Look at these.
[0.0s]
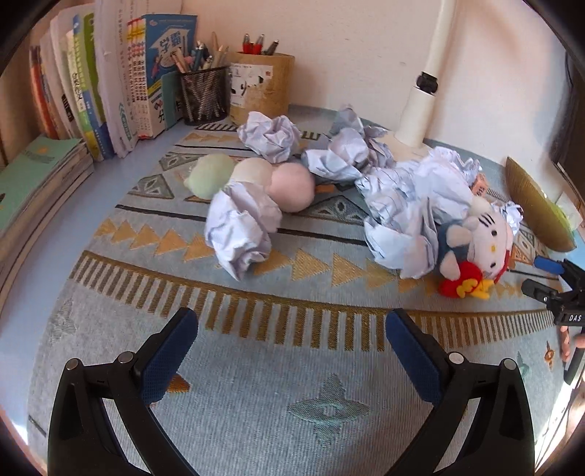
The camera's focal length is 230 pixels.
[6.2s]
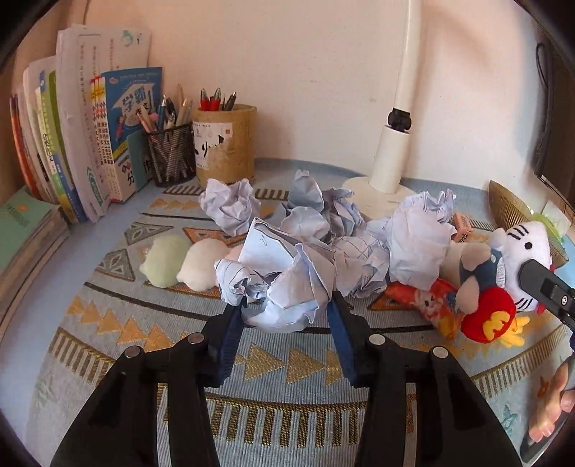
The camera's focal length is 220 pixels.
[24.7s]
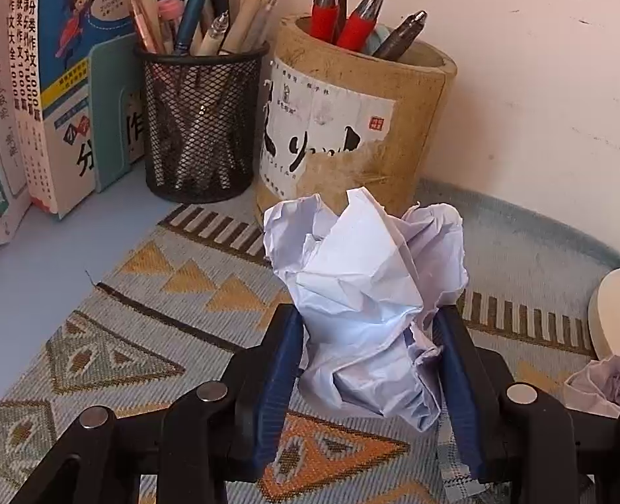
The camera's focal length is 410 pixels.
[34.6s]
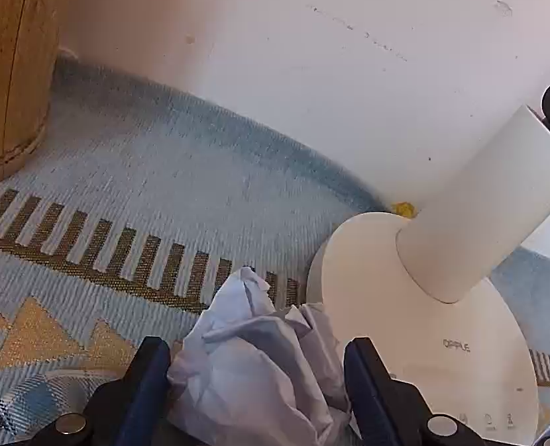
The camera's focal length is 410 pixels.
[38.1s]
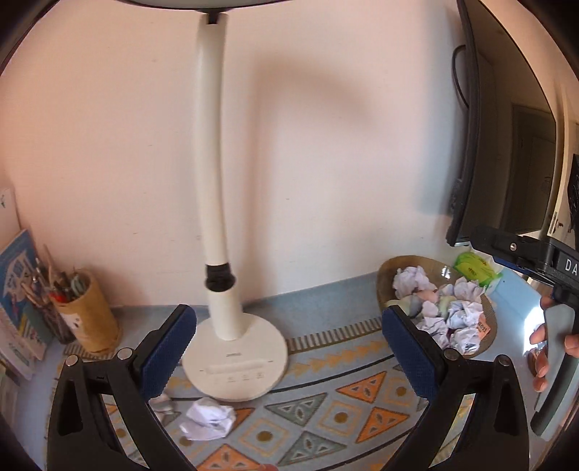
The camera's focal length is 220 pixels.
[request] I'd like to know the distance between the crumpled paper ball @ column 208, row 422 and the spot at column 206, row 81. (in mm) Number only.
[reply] 397
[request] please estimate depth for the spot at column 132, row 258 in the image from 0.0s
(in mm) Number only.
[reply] 147
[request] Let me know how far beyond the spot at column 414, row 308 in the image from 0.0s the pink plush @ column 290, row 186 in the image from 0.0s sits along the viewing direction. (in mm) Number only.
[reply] 32
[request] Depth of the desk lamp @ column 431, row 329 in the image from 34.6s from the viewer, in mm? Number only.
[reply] 180
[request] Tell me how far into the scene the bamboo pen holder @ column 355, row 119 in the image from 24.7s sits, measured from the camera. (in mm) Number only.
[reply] 173
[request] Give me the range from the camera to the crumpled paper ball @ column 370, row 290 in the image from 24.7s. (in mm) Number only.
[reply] 104
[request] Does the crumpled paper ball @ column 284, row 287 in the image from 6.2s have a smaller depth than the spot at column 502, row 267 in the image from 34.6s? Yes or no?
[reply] yes
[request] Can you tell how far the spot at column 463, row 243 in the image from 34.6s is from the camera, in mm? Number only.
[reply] 180
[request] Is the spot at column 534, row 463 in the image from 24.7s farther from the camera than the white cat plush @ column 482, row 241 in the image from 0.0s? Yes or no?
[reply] no
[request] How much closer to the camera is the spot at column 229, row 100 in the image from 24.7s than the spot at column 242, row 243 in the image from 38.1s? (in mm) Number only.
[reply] 129
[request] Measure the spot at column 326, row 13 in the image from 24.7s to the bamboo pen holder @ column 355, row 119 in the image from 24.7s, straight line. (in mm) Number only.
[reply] 50
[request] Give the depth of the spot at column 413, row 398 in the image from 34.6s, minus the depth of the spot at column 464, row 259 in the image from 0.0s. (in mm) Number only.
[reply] -59
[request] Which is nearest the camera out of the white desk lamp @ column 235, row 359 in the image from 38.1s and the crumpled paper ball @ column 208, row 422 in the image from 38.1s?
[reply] crumpled paper ball
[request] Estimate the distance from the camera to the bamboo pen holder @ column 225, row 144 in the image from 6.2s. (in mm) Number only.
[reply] 269
